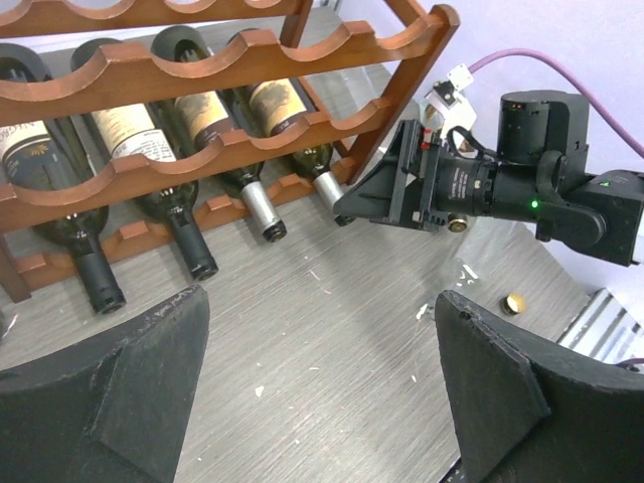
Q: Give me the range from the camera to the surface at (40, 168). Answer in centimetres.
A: 40.6 centimetres
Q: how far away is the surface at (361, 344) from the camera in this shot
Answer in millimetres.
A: 512 millimetres
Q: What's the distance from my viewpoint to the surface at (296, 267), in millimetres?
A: 534 millimetres
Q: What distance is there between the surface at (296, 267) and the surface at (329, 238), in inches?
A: 2.6 inches
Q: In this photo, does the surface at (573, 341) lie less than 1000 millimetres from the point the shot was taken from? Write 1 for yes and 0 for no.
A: 1
